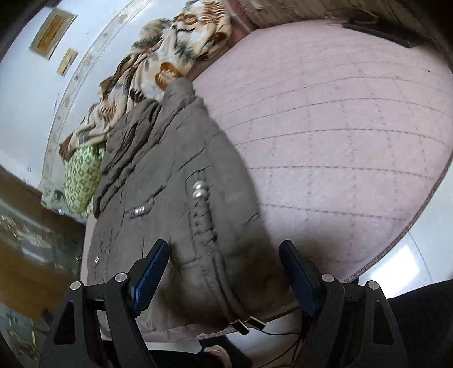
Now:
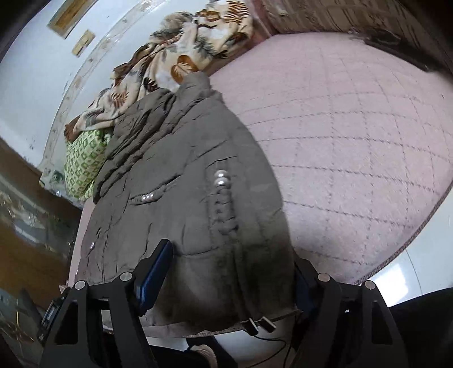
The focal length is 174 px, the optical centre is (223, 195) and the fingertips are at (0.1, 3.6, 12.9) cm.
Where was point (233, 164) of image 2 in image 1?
[210, 173]
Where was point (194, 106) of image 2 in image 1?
[177, 115]
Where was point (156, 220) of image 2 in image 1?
[148, 232]
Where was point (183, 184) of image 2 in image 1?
[168, 197]
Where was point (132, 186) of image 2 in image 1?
[126, 200]
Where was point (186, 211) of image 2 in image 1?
[172, 222]
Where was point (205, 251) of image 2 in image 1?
[190, 261]
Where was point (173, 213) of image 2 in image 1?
[161, 225]
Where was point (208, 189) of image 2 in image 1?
[188, 201]
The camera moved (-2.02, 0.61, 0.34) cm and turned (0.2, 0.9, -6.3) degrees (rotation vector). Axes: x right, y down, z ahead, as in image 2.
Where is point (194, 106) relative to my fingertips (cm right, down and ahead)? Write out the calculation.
In image 1: (177, 115)
Lens distortion: too large to triangulate
Estimated depth ≈ 27.5 cm
Right of the camera ≈ -5.0 cm
Down from the camera ≈ -15.5 cm
From the fingertips = (right, down, depth) − fingertips = (-5.0, -15.5, 27.5) − (0.1, 3.6, 12.9) = (-5.1, -19.1, 14.6) cm
Is that point where the fingertips would close? no
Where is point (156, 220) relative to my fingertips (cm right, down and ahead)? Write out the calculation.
In image 1: (148, 232)
Lens distortion: too large to triangulate
Estimated depth ≈ 17.3 cm
Right of the camera ≈ -7.1 cm
Down from the camera ≈ 2.6 cm
From the fingertips = (right, down, depth) − fingertips = (-7.1, 2.6, 17.3) − (0.1, 3.6, 12.9) = (-7.2, -1.0, 4.4) cm
Is that point where the fingertips would close? no
